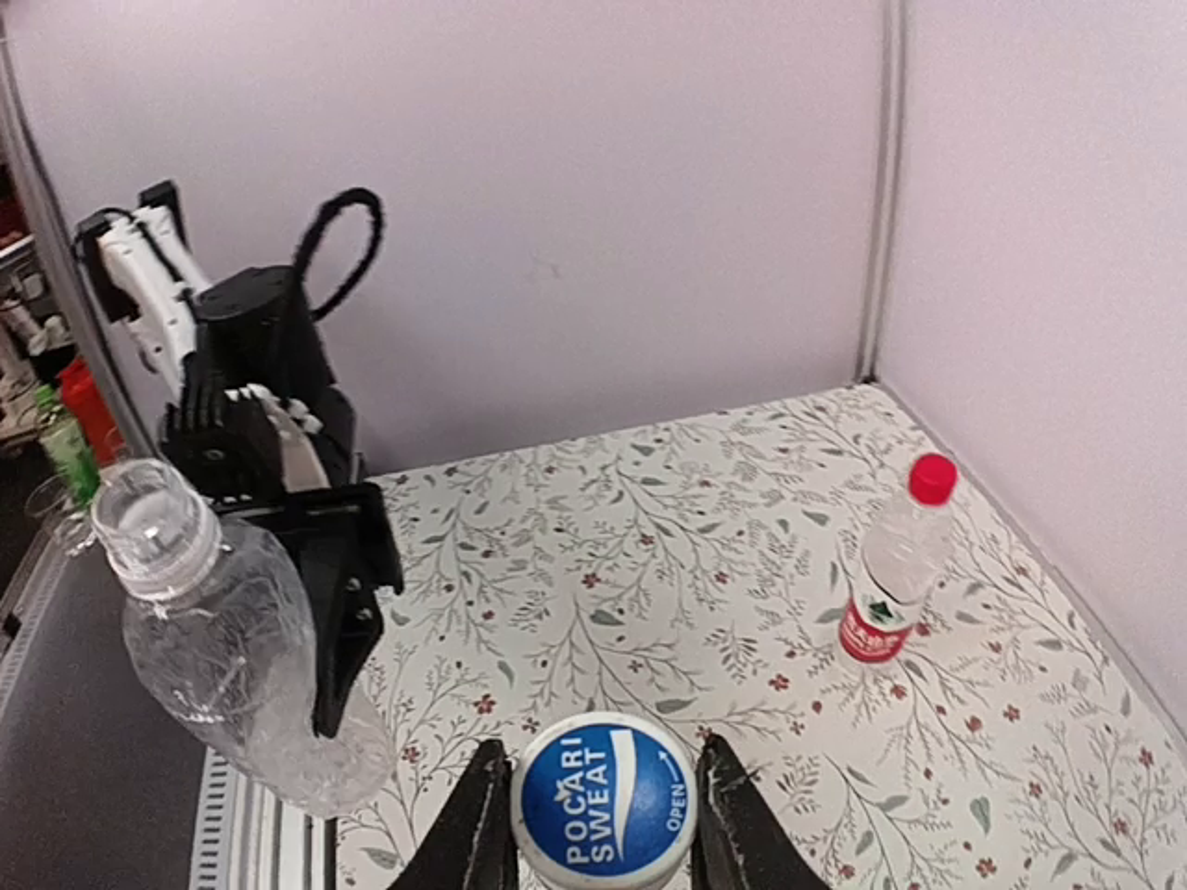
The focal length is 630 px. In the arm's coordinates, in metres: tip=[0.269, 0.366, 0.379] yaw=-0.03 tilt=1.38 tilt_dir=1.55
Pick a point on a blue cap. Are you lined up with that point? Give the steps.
Blue cap: at (603, 792)
Spot straight below the gripper: below the picture
Gap right in the picture: about 0.001 m
Gap up in the picture: about -0.012 m, after correcting for the viewing angle (in raw pixels, the point is above the landing spot)
Picture right, in the arm's axes = (cos(yaw), sin(yaw)) = (cos(-0.03), sin(-0.03)) = (1.000, -0.030)
Picture up, in the arm's axes = (-sin(yaw), cos(yaw)) = (0.030, 1.000)
Move = gap right * picture right + gap up * picture up = 0.001 * (1.000, -0.030) + (-0.012) * (0.030, 1.000) = (0.001, -0.012) m
New position = tip + move = (0.269, 0.366) + (0.001, -0.012) = (0.270, 0.354) m
Length of the move = sqrt(0.001^2 + (-0.012)^2) = 0.012 m
Lined up (within 0.02 m)? 0.012 < 0.02, so yes
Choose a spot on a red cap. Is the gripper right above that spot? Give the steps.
Red cap: at (933, 473)
Spot straight below the gripper: below the picture
Gap right in the picture: about 0.198 m
Gap up in the picture: about 0.230 m
Picture right, in the arm's axes = (cos(yaw), sin(yaw)) = (cos(-0.03), sin(-0.03)) = (1.000, -0.030)
Picture up, in the arm's axes = (-sin(yaw), cos(yaw)) = (0.030, 1.000)
Move = gap right * picture right + gap up * picture up = 0.198 * (1.000, -0.030) + 0.230 * (0.030, 1.000) = (0.205, 0.224) m
New position = tip + move = (0.269, 0.366) + (0.205, 0.224) = (0.474, 0.590) m
Length of the move = sqrt(0.205^2 + 0.224^2) = 0.304 m
Lined up (within 0.02 m)? 0.304 >= 0.02, so no
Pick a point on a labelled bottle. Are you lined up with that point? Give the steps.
Labelled bottle: at (909, 538)
Spot straight below the gripper: below the picture
Gap right in the picture: about 0.191 m
Gap up in the picture: about 0.225 m
Picture right, in the arm's axes = (cos(yaw), sin(yaw)) = (cos(-0.03), sin(-0.03)) = (1.000, -0.030)
Picture up, in the arm's axes = (-sin(yaw), cos(yaw)) = (0.030, 1.000)
Move = gap right * picture right + gap up * picture up = 0.191 * (1.000, -0.030) + 0.225 * (0.030, 1.000) = (0.198, 0.219) m
New position = tip + move = (0.269, 0.366) + (0.198, 0.219) = (0.467, 0.585) m
Length of the move = sqrt(0.198^2 + 0.219^2) = 0.295 m
Lined up (within 0.02 m)? 0.295 >= 0.02, so no
